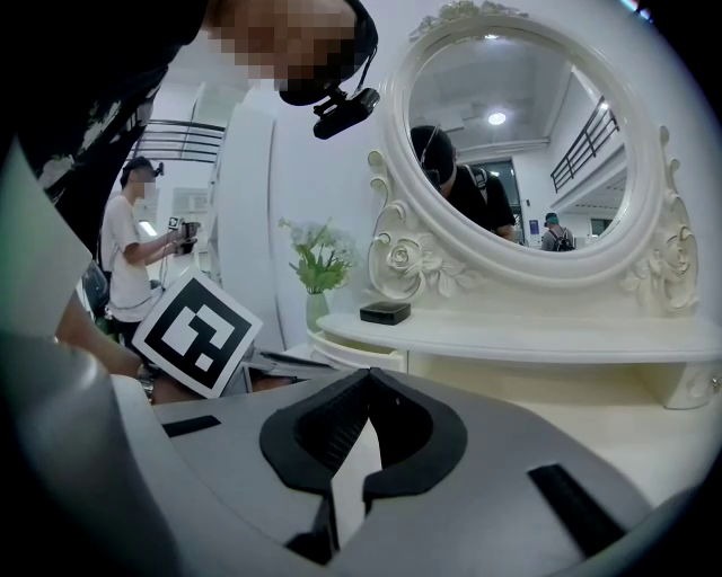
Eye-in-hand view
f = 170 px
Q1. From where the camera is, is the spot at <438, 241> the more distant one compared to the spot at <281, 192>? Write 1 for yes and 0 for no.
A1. 0

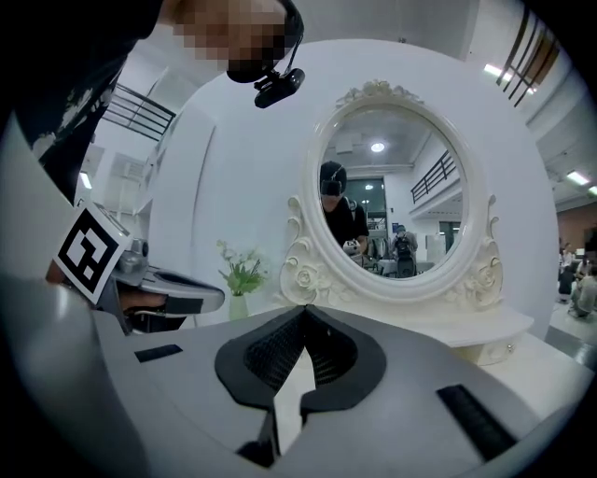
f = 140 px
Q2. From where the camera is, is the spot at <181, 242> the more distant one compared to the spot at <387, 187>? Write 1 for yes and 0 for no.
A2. 1

